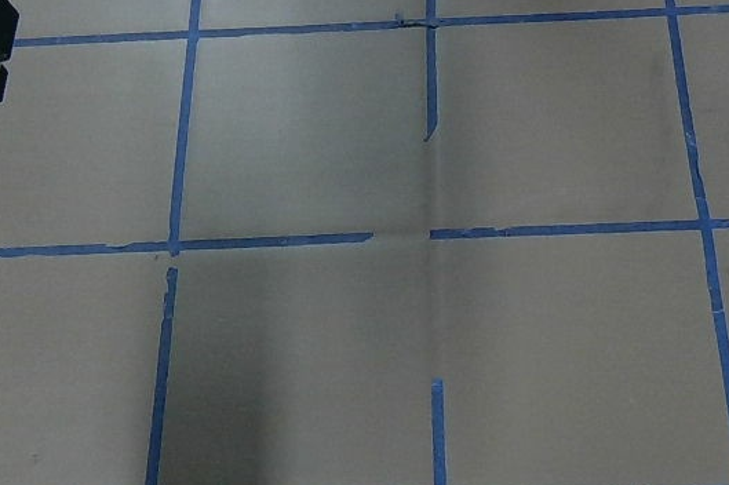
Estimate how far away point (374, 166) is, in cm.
91.5
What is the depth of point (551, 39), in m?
0.964
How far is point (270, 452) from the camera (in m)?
0.807
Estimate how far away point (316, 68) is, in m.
0.968
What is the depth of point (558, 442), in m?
0.800
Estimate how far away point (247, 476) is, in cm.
80.0
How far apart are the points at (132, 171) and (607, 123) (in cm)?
45.9
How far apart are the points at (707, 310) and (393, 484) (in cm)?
31.0
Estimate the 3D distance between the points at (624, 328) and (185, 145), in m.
0.454
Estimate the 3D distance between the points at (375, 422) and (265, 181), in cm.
25.9
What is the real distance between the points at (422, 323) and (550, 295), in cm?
11.6
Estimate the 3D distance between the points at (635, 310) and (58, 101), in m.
0.601
